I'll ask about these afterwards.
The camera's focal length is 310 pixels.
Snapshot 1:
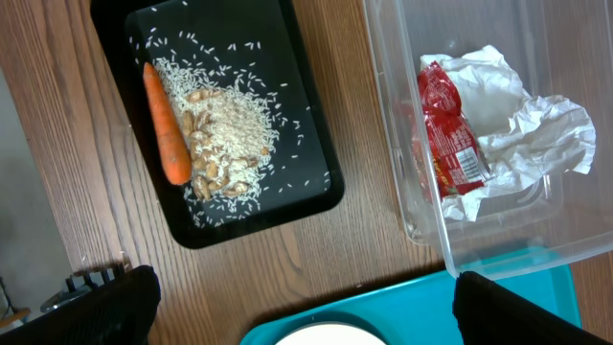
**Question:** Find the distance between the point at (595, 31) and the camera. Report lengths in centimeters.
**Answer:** 35.0 cm.

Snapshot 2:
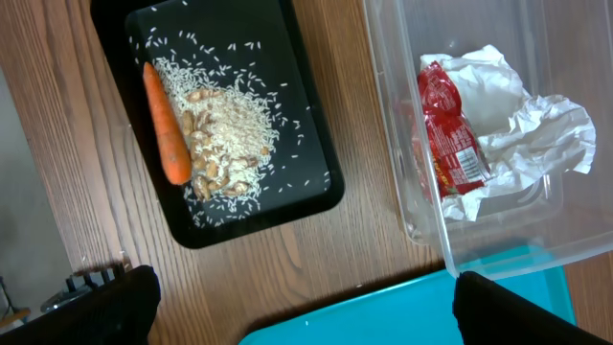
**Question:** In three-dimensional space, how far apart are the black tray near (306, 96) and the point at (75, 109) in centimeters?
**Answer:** 25.4 cm.

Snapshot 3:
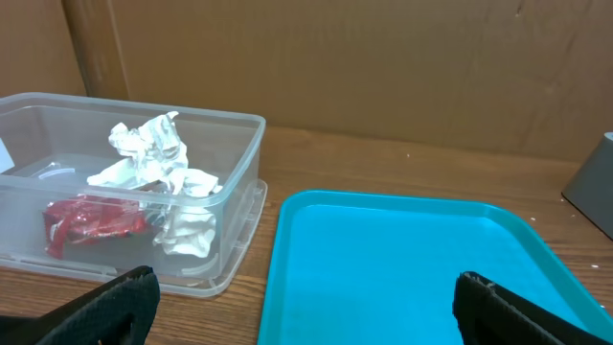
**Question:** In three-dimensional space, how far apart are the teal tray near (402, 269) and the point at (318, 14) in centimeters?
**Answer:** 41.2 cm.

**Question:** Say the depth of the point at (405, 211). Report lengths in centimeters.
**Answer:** 40.8 cm.

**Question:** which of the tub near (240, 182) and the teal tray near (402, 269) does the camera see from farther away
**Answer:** The teal tray.

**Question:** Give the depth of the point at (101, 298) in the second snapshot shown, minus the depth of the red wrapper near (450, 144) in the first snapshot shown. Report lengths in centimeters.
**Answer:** -24.4 cm.

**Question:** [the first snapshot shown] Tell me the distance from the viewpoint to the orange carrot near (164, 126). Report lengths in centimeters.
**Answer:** 32.3 cm.

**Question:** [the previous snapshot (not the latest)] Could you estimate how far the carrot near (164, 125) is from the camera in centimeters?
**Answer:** 32.3 cm.

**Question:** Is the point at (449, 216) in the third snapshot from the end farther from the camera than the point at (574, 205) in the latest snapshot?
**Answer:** No.

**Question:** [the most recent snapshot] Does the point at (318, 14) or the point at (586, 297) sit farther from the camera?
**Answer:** The point at (318, 14).

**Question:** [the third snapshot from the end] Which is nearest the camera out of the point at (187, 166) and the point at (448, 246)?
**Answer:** The point at (448, 246).

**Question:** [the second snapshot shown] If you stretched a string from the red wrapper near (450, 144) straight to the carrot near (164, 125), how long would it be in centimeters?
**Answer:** 29.4 cm.

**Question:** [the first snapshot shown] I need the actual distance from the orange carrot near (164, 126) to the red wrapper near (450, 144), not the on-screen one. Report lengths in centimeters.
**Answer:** 29.4 cm.

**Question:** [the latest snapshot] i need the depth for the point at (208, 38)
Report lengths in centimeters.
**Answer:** 54.8 cm.

